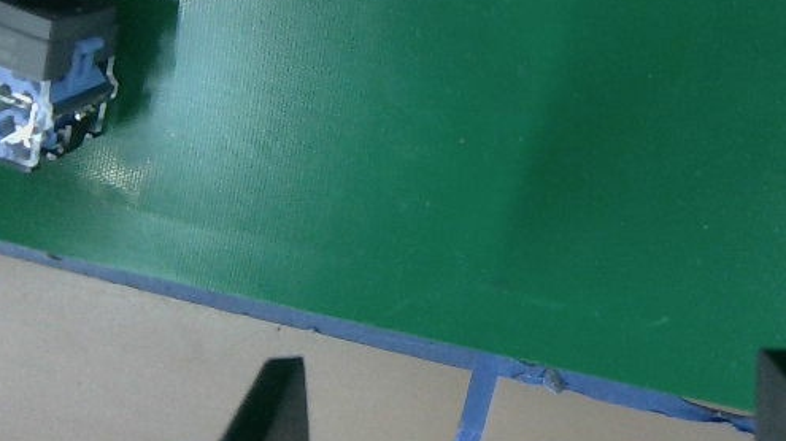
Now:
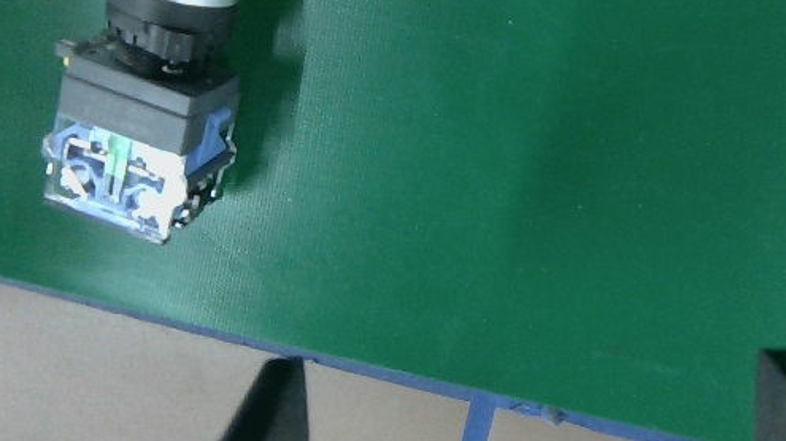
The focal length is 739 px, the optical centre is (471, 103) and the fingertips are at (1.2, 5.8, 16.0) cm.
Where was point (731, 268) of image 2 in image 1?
[736, 248]
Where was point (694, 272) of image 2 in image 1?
[701, 248]
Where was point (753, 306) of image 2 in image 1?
[757, 291]
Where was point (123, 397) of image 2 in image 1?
[122, 368]
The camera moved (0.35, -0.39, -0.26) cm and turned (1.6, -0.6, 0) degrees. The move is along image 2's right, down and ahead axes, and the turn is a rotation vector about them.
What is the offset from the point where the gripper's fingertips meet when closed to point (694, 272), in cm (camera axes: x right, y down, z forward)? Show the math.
In image 1: (701, 248)
Lens distortion: small
Without the rotation = (701, 248) rotated by (-1.6, 0.6, 0) degrees = (711, 270)
Disparity in x = 711 - 694 = 17 px
Pixels from centre = 711 - 471 = 240 px
Depth = (focal length · move right - pixels from centre · move ahead) / disparity = (739 · 0.35 - 240 · (-0.26)) / 17 = (258.65 - (-62.4)) / 17 = 321.05 / 17 = 18.9 cm
Right of the camera = (x - centre x) · depth / focal length = (694 - 471) · 18.9 / 739 = 5.7 cm
Down from the camera = (y - centre y) · depth / focal length = (272 - 103) · 18.9 / 739 = 4.3 cm
From the fingertips = (right, down, depth) - fingertips = (5.7, 4.3, 18.9) - (1.2, 5.8, 16.0) = (4.5, -1.5, 2.9) cm
Between the fingers? no
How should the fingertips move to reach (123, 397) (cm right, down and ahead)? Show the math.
In image 1: (122, 368)
Lens distortion: small
Without the rotation = (122, 368) rotated by (-1.6, 0.6, 0) degrees = (128, 390)
Disparity in y = 390 - 397 = -7 px, too small to triangulate
Depth ≈ 30.5 cm
Right of the camera = (x - centre x) · depth / focal length = (123 - 471) · 30.5 / 739 = -14.4 cm
Down from the camera = (y - centre y) · depth / focal length = (397 - 103) · 30.5 / 739 = 12.1 cm
From the fingertips = (right, down, depth) - fingertips = (-14.4, 12.1, 30.5) - (1.2, 5.8, 16.0) = (-15.6, 6.3, 14.5) cm
Between the fingers? no
